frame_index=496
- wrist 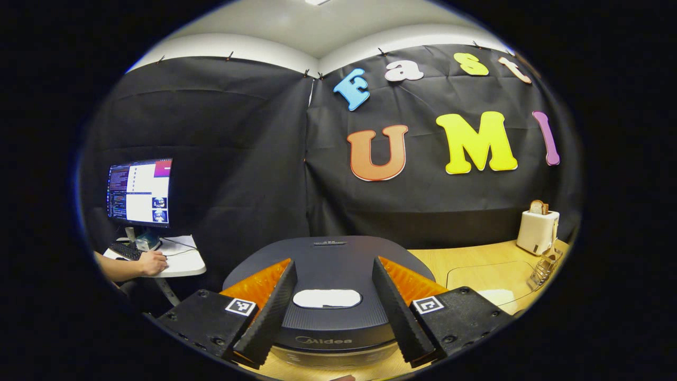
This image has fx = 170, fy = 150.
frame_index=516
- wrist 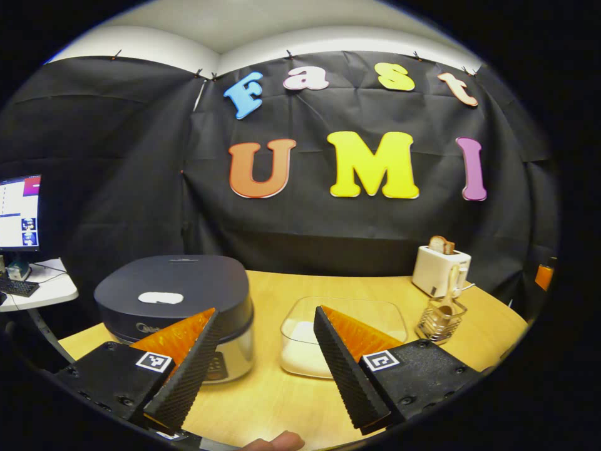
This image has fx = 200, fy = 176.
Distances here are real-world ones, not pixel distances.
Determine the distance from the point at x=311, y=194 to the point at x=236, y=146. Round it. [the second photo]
43 centimeters
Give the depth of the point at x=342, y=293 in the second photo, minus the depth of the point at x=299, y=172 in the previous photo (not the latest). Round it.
-32 centimeters
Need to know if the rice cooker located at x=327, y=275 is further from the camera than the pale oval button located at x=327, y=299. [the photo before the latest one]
Yes
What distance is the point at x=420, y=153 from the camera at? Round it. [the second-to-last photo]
62 centimeters
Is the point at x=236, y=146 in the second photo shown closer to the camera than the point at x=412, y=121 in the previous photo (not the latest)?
No
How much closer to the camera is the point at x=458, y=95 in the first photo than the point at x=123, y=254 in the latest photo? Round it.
14 centimeters
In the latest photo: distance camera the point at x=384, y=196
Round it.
67 centimeters
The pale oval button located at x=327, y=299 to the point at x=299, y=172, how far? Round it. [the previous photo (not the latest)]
85 centimeters
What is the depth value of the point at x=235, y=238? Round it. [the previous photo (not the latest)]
70 centimeters
